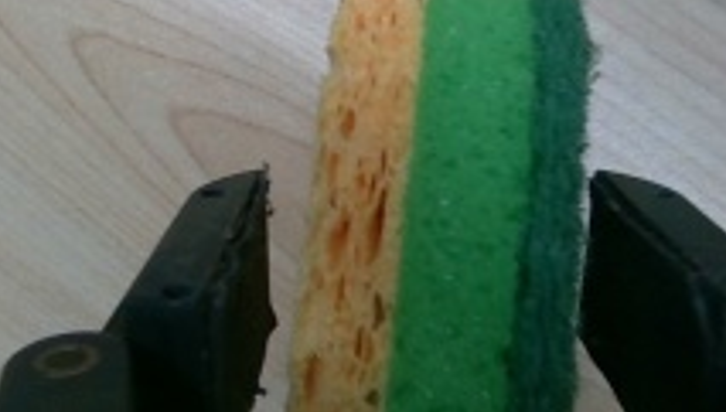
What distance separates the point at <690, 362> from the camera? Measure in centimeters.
approx. 7.4 centimeters
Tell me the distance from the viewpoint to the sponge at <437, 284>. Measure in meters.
approx. 0.075 meters
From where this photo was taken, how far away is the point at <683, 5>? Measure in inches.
approx. 6.3 inches
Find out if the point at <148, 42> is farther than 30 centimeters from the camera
no
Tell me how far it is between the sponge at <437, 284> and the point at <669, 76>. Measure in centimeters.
approx. 11.1 centimeters
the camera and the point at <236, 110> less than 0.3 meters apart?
yes
